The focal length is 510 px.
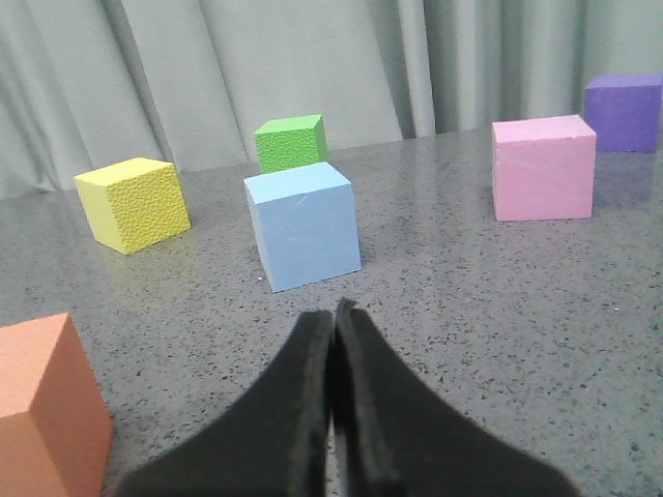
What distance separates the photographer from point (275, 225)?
30.5 centimetres

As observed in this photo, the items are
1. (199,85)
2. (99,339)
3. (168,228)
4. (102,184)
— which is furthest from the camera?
(199,85)

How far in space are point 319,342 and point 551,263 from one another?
0.804 ft

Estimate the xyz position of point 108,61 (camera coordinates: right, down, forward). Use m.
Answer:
(-0.252, -0.184, 0.576)

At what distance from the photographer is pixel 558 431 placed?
0.635ft

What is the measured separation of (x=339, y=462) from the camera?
4.11 inches

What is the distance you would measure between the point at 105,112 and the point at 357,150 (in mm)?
298

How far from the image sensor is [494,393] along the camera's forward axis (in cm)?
21.5

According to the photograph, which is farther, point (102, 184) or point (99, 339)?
point (102, 184)

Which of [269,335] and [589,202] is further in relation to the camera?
[589,202]

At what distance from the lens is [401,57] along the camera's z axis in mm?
614

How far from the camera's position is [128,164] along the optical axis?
44.0cm

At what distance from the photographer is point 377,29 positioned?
0.60m

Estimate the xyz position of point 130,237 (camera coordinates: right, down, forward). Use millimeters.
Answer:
(-162, 10, 408)

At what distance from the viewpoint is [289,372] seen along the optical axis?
0.09 metres

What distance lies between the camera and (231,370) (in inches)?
10.03

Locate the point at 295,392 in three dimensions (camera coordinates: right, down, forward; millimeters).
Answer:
(-6, 26, 80)

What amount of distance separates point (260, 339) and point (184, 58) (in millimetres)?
405

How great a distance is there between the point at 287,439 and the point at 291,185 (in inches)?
10.20

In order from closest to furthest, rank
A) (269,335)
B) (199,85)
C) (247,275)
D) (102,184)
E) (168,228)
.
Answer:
(269,335)
(247,275)
(102,184)
(168,228)
(199,85)

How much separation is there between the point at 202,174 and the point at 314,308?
14.23 inches

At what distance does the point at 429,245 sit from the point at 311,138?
0.19m
